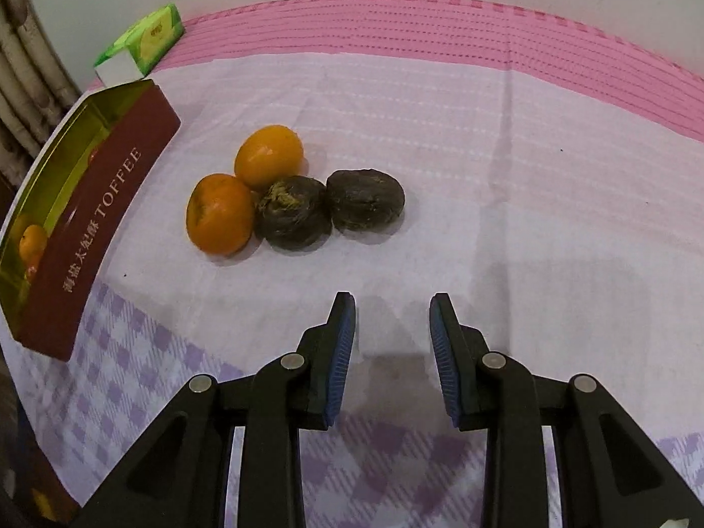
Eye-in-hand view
Suppose the frame were flipped horizontally; would the small orange seen at column 220, row 204 then be rightward of the wrinkled dark fruit seen at column 366, row 199?

Yes.

Split the photo with one vertical cut so the small orange seen at column 220, row 204 and the wrinkled dark fruit seen at column 366, row 199 land in different parts: is the small orange seen at column 220, row 204 in the right or left part?

Left.

